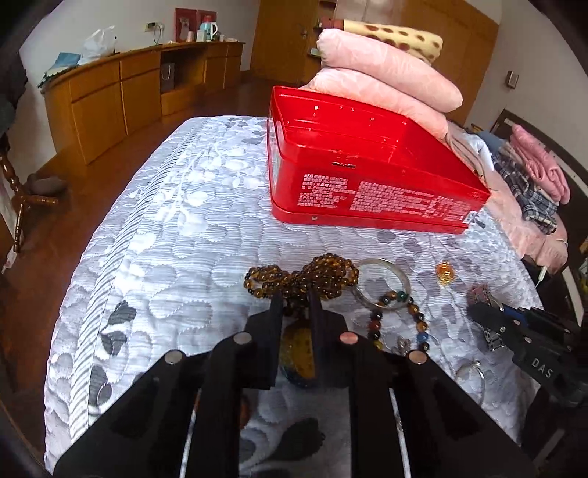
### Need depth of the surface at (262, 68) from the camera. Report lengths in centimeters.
300.7 centimeters

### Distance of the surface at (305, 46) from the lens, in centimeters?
256.3 centimeters

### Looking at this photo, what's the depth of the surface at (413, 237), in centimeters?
20.7 centimeters

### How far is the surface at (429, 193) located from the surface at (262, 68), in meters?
4.132 meters

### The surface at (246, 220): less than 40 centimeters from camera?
yes

